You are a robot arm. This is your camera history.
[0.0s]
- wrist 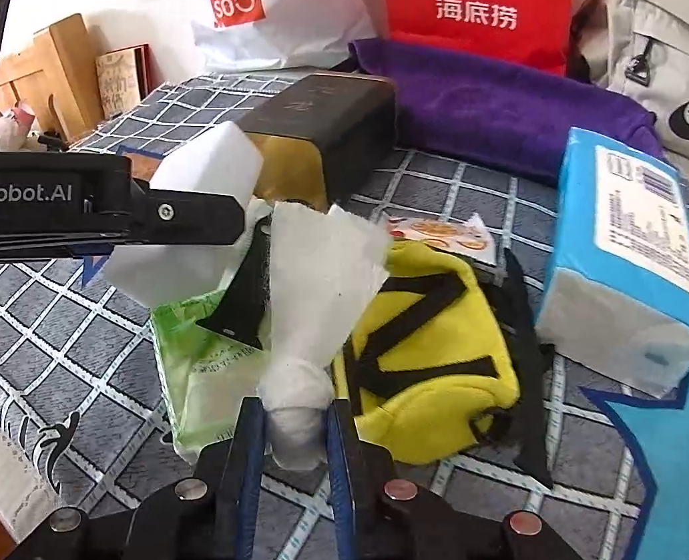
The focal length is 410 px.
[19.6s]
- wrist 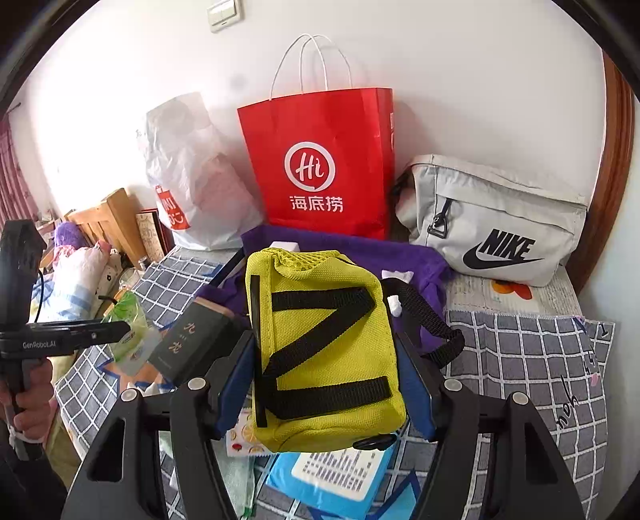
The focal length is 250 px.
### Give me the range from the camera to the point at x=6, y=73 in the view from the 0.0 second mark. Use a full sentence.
The photo places the point at x=6, y=73 in the view from the 0.0 second mark at a depth of 77.9 cm.

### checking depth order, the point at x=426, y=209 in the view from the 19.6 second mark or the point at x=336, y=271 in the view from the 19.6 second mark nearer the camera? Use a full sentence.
Between the point at x=426, y=209 in the view from the 19.6 second mark and the point at x=336, y=271 in the view from the 19.6 second mark, the one that comes first in depth is the point at x=336, y=271 in the view from the 19.6 second mark.

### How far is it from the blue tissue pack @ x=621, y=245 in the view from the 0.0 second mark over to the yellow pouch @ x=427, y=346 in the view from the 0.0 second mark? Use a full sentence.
From the blue tissue pack @ x=621, y=245 in the view from the 0.0 second mark to the yellow pouch @ x=427, y=346 in the view from the 0.0 second mark it is 10.6 cm.

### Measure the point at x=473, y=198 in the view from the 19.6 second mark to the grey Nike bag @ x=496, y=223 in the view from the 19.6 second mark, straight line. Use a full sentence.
The actual distance between the point at x=473, y=198 in the view from the 19.6 second mark and the grey Nike bag @ x=496, y=223 in the view from the 19.6 second mark is close to 5.1 cm.

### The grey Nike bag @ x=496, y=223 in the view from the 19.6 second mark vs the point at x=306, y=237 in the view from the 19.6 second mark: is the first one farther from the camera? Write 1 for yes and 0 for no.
0

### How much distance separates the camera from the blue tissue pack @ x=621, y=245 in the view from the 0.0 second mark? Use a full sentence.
Relative to the camera, the blue tissue pack @ x=621, y=245 in the view from the 0.0 second mark sits at a depth of 16.2 cm.

